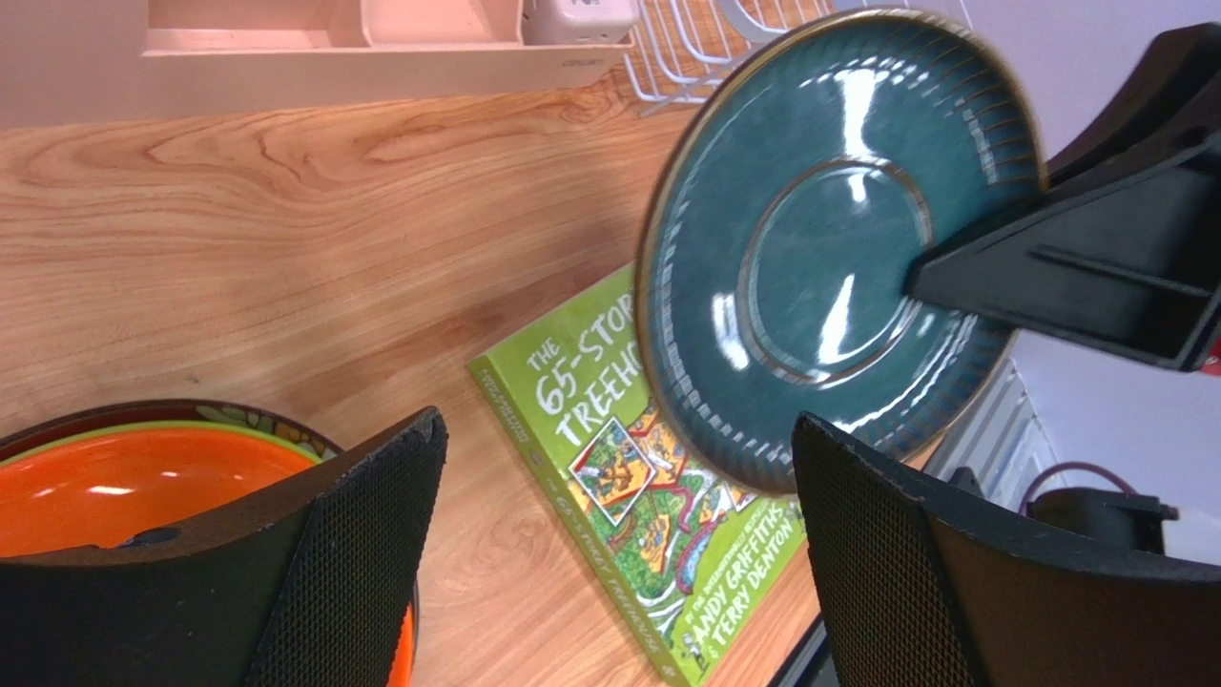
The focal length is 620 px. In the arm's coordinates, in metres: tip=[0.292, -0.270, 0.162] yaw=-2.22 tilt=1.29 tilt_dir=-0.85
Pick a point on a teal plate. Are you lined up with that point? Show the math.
Teal plate: at (858, 144)
Spot straight below the gripper: (407, 490)
Offset right in the image ≈ 0.046 m
Offset up in the image ≈ 0.076 m
Image right, in the arm's axes = (cos(yaw), sin(yaw)) = (cos(-2.22), sin(-2.22)) = (-0.605, -0.797)
Image up, in the arm's axes = (-sin(yaw), cos(yaw)) = (0.797, -0.605)
Move = offset right × image right + offset up × image up = 0.046 × (-0.605, -0.797) + 0.076 × (0.797, -0.605) = (0.033, -0.083) m
Target = tip + move = (0.292, -0.270) + (0.033, -0.083) = (0.325, -0.353) m
Length of the move = √(0.033² + (-0.083)²) = 0.089 m
Lined up (within 0.02 m)? 0.089 ≥ 0.02, so no
